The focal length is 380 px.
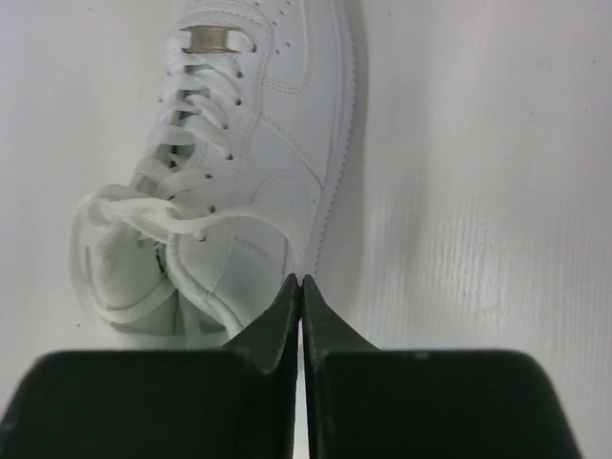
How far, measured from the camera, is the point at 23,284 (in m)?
0.304

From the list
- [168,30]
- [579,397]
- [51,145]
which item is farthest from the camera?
[51,145]

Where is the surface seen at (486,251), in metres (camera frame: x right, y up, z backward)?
(0.100, -0.011, -0.204)

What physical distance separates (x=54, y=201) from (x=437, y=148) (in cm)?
28.1

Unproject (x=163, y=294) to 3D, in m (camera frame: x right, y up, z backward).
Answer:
(-0.063, -0.028, -0.166)

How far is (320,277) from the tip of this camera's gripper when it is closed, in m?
0.085

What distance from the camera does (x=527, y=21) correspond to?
0.190m

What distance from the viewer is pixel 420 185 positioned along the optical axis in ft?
0.694

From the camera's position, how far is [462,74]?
201 mm

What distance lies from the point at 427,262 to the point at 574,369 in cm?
9.3

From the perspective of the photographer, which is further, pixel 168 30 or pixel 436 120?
pixel 168 30

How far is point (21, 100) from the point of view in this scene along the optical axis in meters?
0.289

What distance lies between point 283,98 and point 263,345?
0.125m

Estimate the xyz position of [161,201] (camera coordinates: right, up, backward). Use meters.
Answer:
(-0.050, 0.010, -0.131)

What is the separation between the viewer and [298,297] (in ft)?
0.395

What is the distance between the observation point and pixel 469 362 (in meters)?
0.033

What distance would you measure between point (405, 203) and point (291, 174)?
77 mm

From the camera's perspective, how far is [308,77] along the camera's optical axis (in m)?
0.179

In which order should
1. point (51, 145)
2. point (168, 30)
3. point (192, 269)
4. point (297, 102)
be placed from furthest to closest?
1. point (51, 145)
2. point (168, 30)
3. point (297, 102)
4. point (192, 269)

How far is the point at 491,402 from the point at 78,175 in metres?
0.314

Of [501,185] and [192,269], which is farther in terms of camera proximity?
[501,185]

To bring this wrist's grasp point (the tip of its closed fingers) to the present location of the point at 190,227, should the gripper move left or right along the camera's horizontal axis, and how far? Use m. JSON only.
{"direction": "left", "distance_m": 0.038}

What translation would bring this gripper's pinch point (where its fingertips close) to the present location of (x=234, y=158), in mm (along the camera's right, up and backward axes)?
(-27, 51, -6)

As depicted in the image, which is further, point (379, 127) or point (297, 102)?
point (379, 127)

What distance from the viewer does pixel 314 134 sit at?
18.3 centimetres

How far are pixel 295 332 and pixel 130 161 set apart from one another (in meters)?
0.223

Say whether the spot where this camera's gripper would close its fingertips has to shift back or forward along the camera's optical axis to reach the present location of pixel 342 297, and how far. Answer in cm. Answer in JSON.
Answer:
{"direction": "forward", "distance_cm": 8.0}
